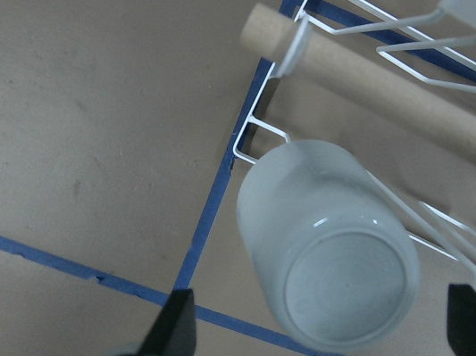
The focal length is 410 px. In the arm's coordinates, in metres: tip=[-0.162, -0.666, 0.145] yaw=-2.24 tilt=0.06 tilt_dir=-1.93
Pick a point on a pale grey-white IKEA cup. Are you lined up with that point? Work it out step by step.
Pale grey-white IKEA cup: pixel (327, 272)
Spot straight below the gripper: (318, 298)
Offset right in the picture ≈ 0.002 m
Offset up in the picture ≈ 0.017 m
Picture right, in the arm's axes = (cos(yaw), sin(yaw)) = (cos(-2.24), sin(-2.24)) = (-0.620, -0.784)
Picture up, in the arm's axes = (-sin(yaw), cos(yaw)) = (0.784, -0.620)
Move = offset right · picture right + offset up · picture up = 0.002 · (-0.620, -0.784) + 0.017 · (0.784, -0.620) = (0.012, -0.012) m
Target = tip + move = (-0.162, -0.666) + (0.012, -0.012) = (-0.150, -0.678) m
Length of the move = √(0.012² + (-0.012)²) = 0.017 m
Lined up (within 0.02 m)? 0.017 < 0.02, so yes
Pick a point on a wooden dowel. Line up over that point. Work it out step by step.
Wooden dowel: pixel (402, 102)
Spot straight below the gripper: (318, 298)
Offset right in the picture ≈ 0.021 m
Offset up in the picture ≈ 0.074 m
Picture right, in the arm's axes = (cos(yaw), sin(yaw)) = (cos(-2.24), sin(-2.24)) = (-0.620, -0.784)
Picture up, in the arm's axes = (-sin(yaw), cos(yaw)) = (0.784, -0.620)
Move = offset right · picture right + offset up · picture up = 0.021 · (-0.620, -0.784) + 0.074 · (0.784, -0.620) = (0.045, -0.062) m
Target = tip + move = (-0.162, -0.666) + (0.045, -0.062) = (-0.117, -0.728) m
Length of the move = √(0.045² + (-0.062)²) = 0.077 m
Lined up before moving (within 0.02 m)? 0.077 ≥ 0.02, so no
